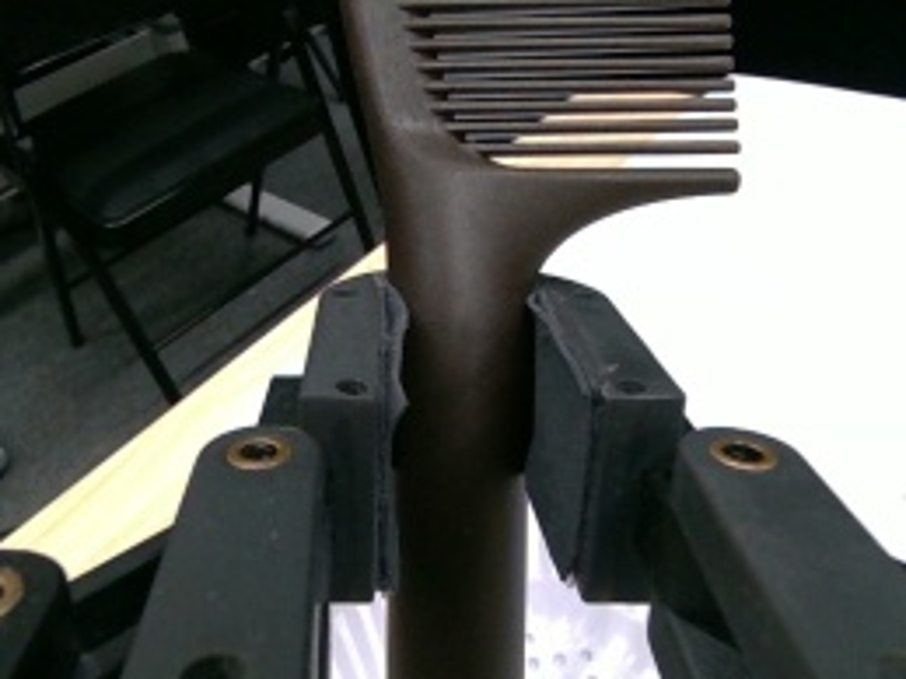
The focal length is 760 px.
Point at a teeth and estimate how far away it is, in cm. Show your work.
Location: (568, 26)
Edge pixels: (414, 43), (729, 43)
Apparent size = 729 - 414 = 315 px
Actual size ~ 4.3 cm
Distance from the camera = focal length * actual size / apparent size = 760 * 4.3 / 315 = 10.4 cm
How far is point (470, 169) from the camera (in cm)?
9.9
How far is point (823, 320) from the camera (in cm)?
32.0
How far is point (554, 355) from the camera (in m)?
0.09
